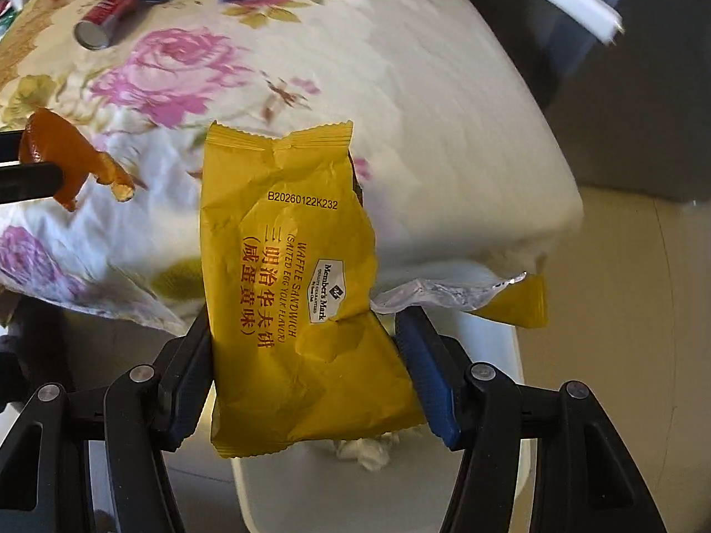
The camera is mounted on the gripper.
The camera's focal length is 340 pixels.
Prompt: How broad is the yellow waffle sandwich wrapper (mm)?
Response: About 58 mm.

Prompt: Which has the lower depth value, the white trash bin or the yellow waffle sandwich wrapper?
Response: The yellow waffle sandwich wrapper.

